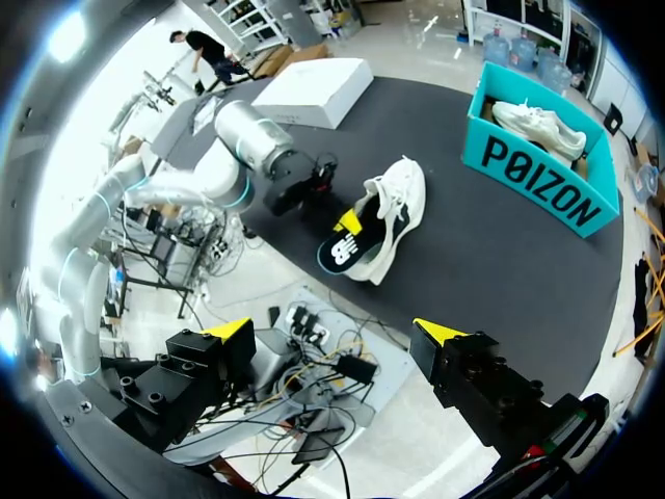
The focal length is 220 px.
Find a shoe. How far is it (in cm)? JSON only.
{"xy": [389, 212], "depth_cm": 37.4}
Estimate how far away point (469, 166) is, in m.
0.433
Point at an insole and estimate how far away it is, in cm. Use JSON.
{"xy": [345, 248], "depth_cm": 35.0}
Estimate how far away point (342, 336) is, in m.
1.084
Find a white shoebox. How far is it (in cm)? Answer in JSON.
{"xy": [315, 93], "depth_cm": 55.6}
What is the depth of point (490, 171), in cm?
38.7
